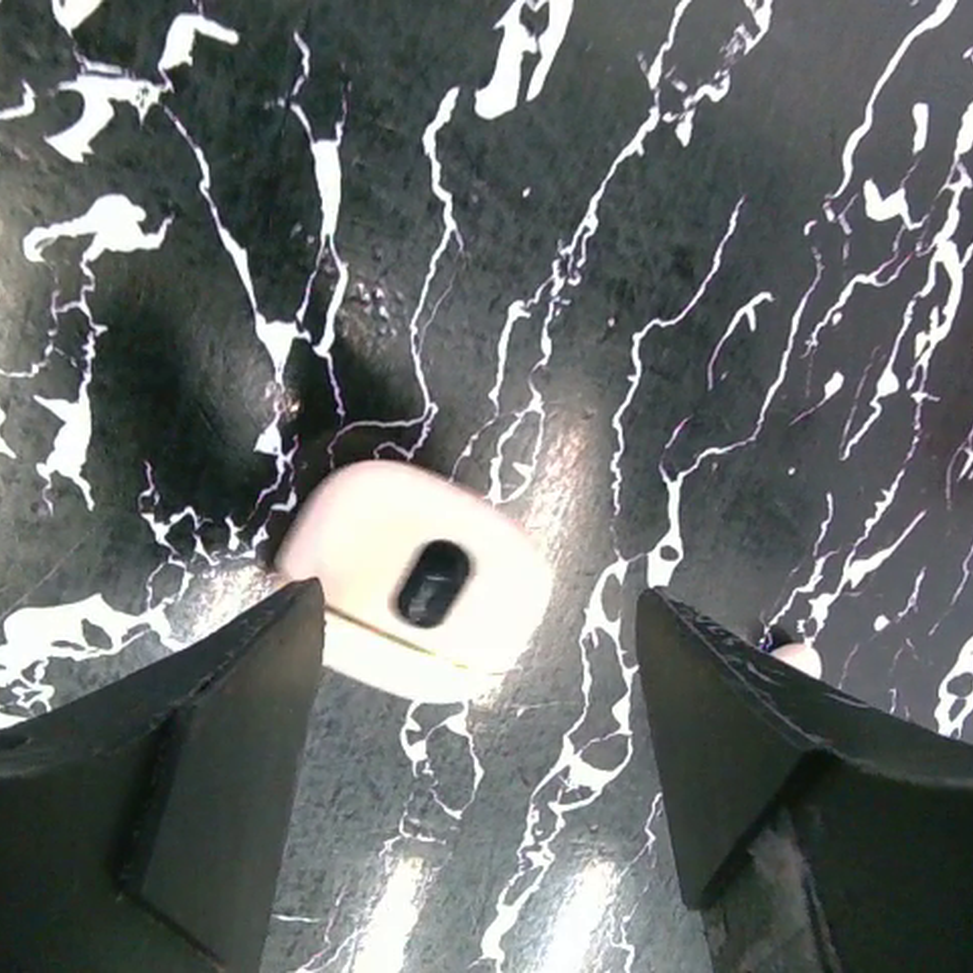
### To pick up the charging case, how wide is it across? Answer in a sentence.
My estimate is 5.5 centimeters.

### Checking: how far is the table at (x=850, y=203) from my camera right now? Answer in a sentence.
I'd estimate 20.0 centimeters.

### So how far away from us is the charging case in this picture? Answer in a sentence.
The charging case sits about 15.4 centimeters away.

